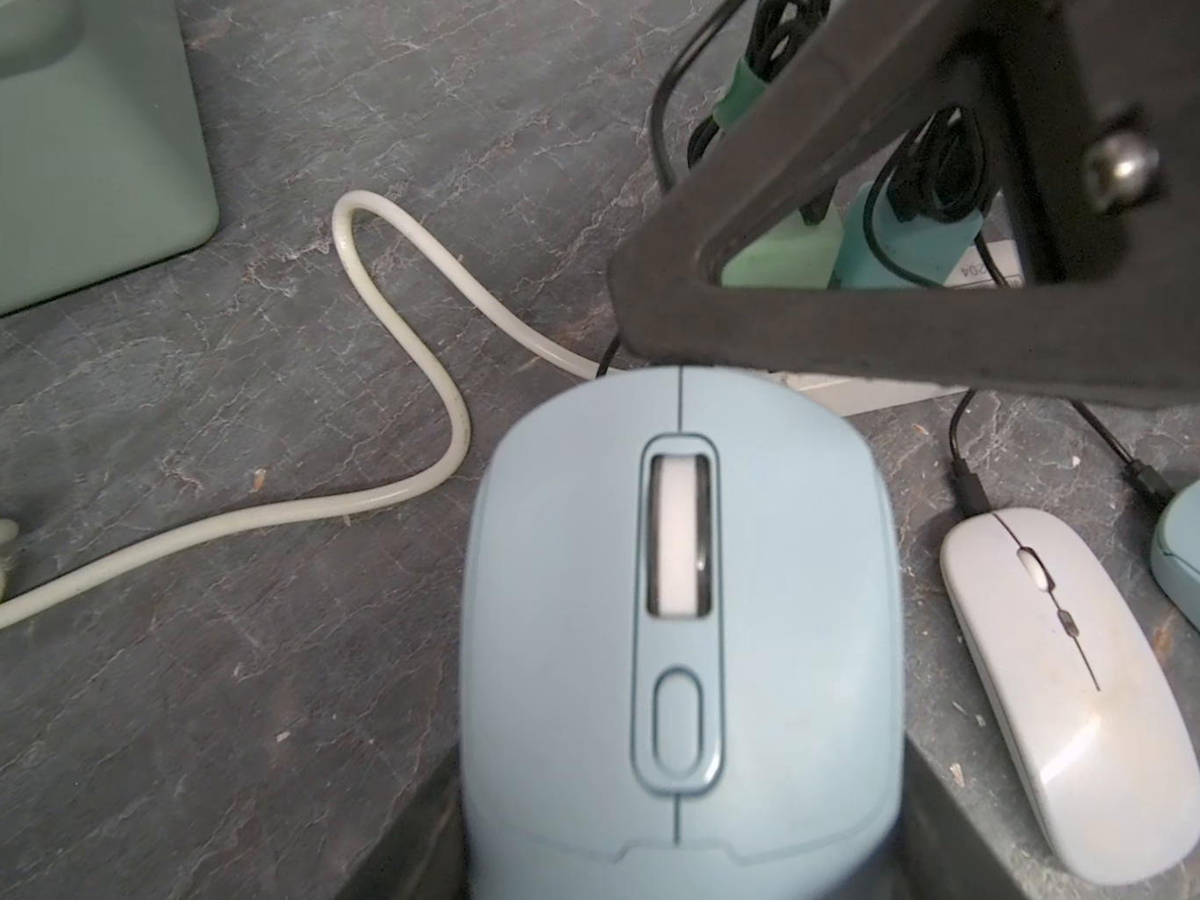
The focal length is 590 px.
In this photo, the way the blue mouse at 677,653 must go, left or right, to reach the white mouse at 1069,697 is right.
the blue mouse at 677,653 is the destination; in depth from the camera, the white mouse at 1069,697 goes closer
